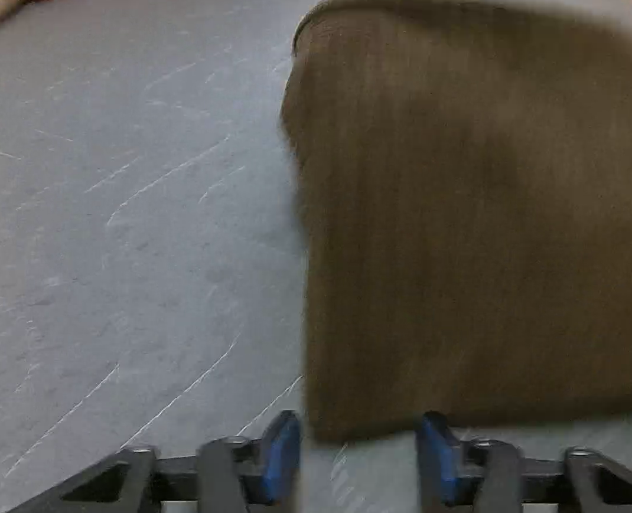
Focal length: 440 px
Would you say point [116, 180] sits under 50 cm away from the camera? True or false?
true
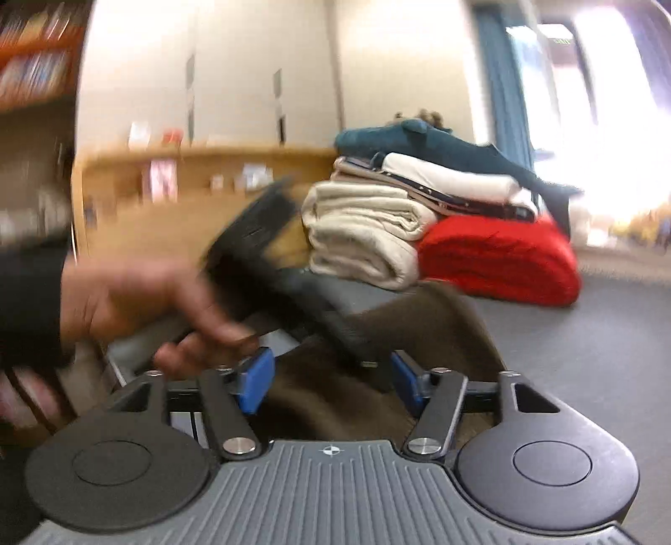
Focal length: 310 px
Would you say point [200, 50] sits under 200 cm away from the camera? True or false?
true
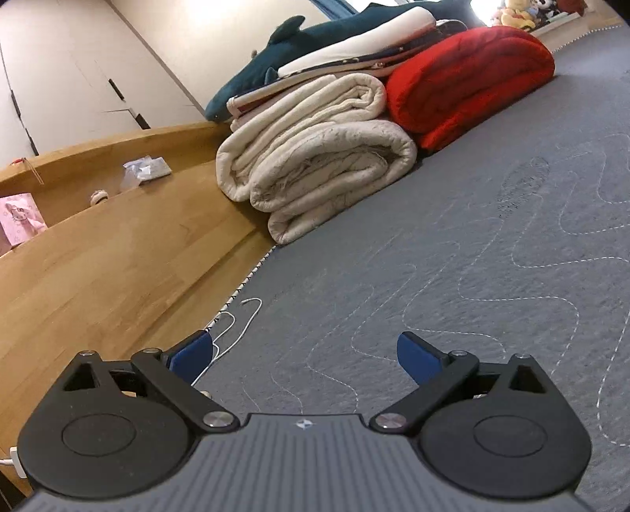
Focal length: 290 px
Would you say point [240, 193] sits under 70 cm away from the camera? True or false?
false
